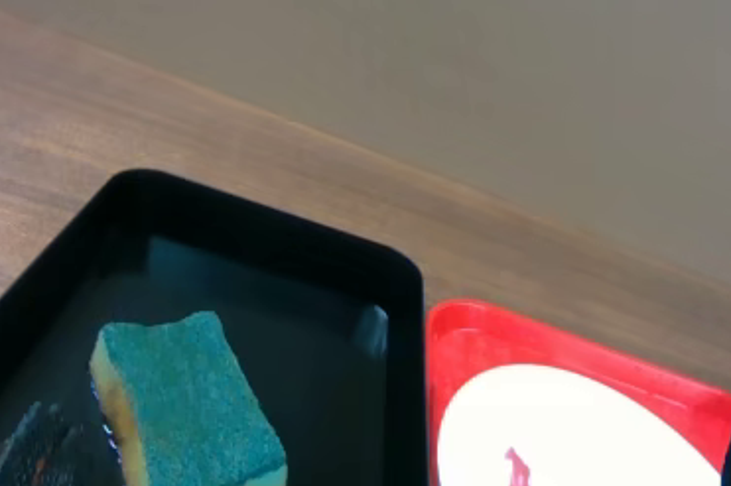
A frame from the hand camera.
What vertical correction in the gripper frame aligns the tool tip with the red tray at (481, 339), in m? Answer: Down: 0.181 m
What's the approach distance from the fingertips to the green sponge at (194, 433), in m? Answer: 0.116 m
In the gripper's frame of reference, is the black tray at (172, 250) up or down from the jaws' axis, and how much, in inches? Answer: Down: 4.3 in
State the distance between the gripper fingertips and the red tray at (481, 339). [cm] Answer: 33.3 cm
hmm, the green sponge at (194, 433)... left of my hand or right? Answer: Left
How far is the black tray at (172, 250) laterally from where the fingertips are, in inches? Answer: Left: 5.5 in
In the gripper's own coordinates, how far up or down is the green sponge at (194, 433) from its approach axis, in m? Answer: Down: 0.110 m
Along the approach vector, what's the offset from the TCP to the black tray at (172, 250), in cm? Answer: 26.4 cm
